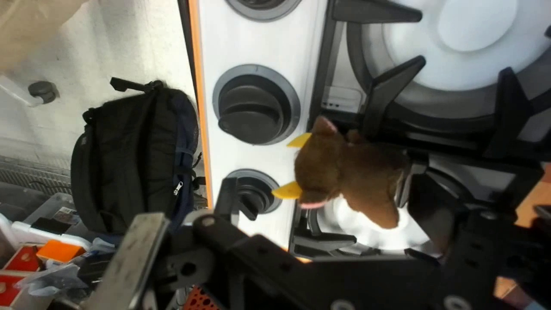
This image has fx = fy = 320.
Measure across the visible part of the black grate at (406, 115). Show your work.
Actual size ~ 14.8 cm
Edges: (318, 62), (531, 190)
Apparent size = sqrt((531 - 318)**2 + (190 - 62)**2) = 249 px
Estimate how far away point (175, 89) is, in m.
0.83
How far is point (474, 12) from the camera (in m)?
0.14
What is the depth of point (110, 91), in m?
0.90
